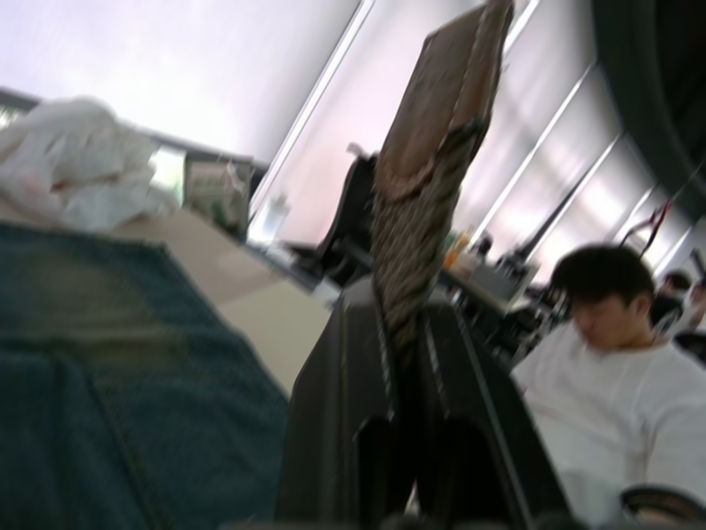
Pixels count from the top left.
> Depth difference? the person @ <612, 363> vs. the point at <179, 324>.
57.6 cm
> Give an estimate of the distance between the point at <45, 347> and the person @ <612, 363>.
111.2 cm
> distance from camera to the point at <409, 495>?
6.7 cm
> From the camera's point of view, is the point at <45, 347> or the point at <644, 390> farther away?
the point at <644, 390>
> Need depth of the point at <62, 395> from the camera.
28.8 cm
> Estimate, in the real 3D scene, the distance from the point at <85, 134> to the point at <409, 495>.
57.6 cm
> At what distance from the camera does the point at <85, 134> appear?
50.4 cm
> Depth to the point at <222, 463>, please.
32.2 cm
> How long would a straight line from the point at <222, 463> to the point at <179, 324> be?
16.9 cm
